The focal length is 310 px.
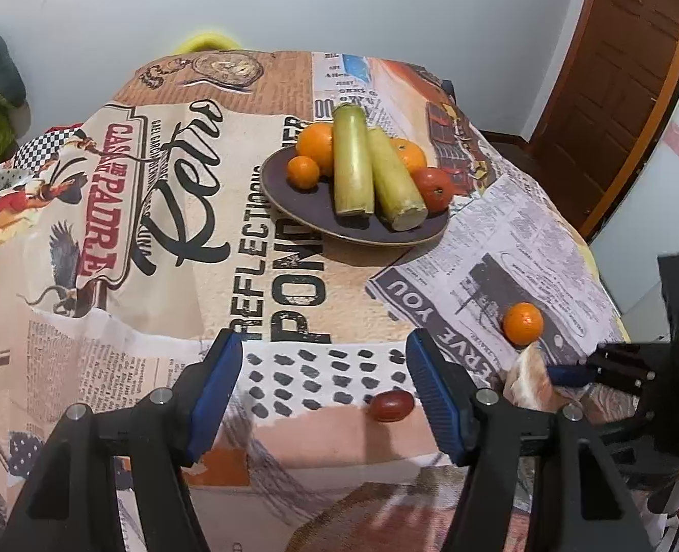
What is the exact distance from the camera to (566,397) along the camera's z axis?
19.2cm

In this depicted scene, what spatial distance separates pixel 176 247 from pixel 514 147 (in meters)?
2.365

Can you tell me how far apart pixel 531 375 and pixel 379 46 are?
58.15 inches

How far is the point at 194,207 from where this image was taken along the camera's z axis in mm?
263

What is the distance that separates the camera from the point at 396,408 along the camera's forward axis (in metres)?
0.177

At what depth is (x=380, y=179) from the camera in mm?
272

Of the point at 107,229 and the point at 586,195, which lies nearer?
the point at 107,229

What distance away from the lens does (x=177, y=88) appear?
36.1 cm

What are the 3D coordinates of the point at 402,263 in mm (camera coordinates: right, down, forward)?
(55, -11, 267)

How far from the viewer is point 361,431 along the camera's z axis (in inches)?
6.79

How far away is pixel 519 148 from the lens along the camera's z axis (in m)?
1.899

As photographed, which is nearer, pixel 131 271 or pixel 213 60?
pixel 131 271

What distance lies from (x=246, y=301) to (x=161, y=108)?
332 mm

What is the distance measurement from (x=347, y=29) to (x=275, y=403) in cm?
142.7

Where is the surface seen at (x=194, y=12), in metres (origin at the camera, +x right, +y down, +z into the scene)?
(-0.543, -0.990, 0.771)

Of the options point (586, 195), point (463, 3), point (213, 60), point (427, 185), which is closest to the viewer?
point (427, 185)

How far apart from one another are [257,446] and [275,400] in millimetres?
32

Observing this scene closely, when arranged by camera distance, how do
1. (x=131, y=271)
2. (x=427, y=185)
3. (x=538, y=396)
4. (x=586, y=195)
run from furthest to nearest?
(x=586, y=195) > (x=427, y=185) > (x=131, y=271) > (x=538, y=396)

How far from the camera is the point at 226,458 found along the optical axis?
0.148 meters

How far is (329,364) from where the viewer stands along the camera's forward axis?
0.199 metres

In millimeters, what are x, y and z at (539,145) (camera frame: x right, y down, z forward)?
(1438, -895, 1753)

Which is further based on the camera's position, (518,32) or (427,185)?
(518,32)

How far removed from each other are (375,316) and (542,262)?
0.743 ft
